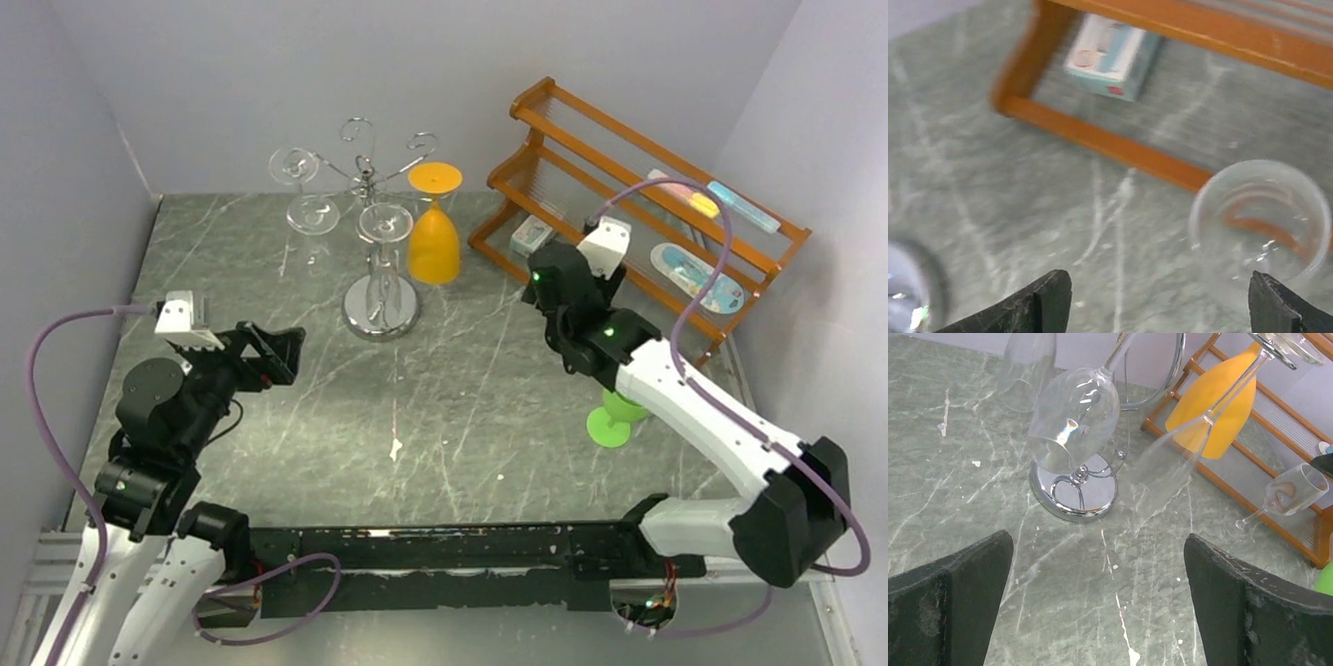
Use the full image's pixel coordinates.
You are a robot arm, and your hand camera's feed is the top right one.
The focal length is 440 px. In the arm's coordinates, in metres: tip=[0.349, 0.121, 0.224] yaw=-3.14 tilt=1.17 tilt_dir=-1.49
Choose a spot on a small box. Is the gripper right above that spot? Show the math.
Small box: pixel (1110, 51)
Where the gripper would land: (1215, 329)
Offset right in the image ≈ -0.079 m
Offset up in the image ≈ 0.226 m
Image right, in the arm's axes = (cos(yaw), sin(yaw)) = (cos(-3.14), sin(-3.14)) = (-1.000, -0.002)
Image up, in the arm's axes = (-sin(yaw), cos(yaw)) = (0.002, -1.000)
Move = offset right * image right + offset up * image up = -0.079 * (-1.000, -0.002) + 0.226 * (0.002, -1.000) = (0.079, -0.226) m
Goal = tip + move = (0.349, 0.121) + (0.079, -0.226) = (0.428, -0.105) m
Length of the move = sqrt(0.079^2 + (-0.226)^2) = 0.239 m
Lined up (within 0.02 m)? 0.239 >= 0.02, so no
